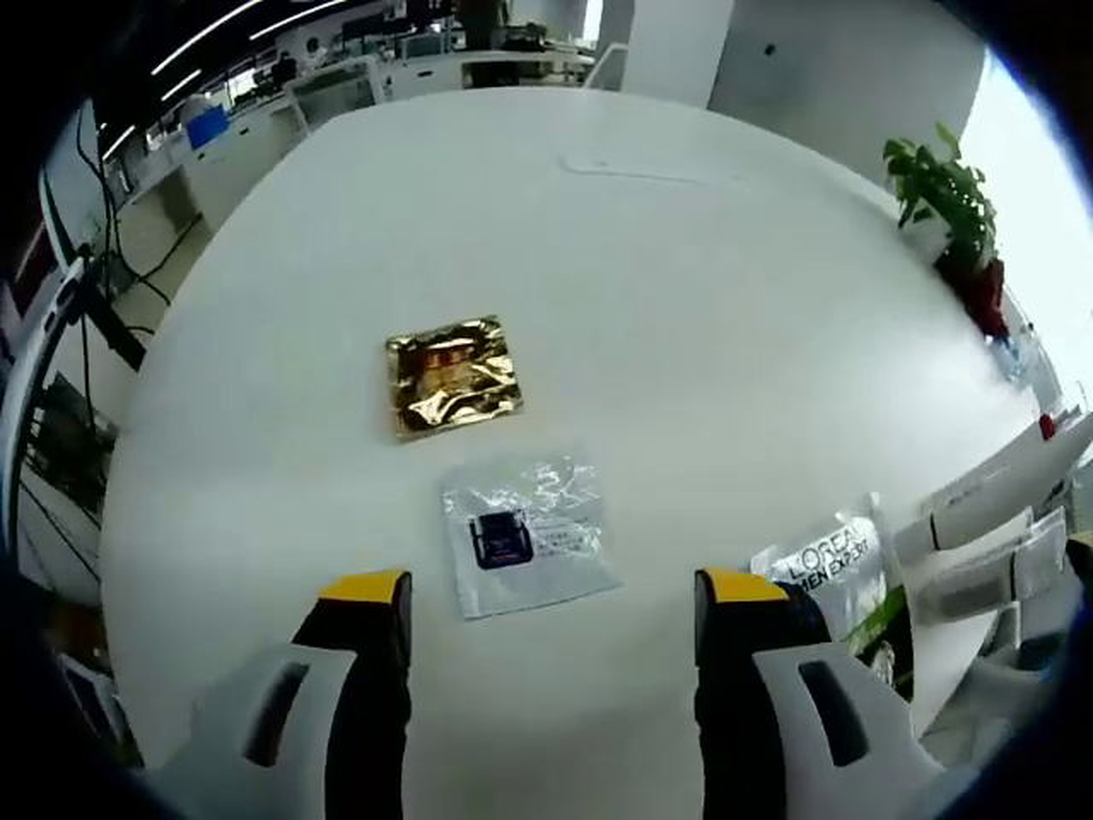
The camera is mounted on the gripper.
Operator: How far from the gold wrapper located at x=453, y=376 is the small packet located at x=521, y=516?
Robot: 0.076 meters.
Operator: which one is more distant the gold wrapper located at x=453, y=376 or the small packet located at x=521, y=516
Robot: The gold wrapper.
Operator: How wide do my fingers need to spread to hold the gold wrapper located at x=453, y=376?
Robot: 0.062 meters.
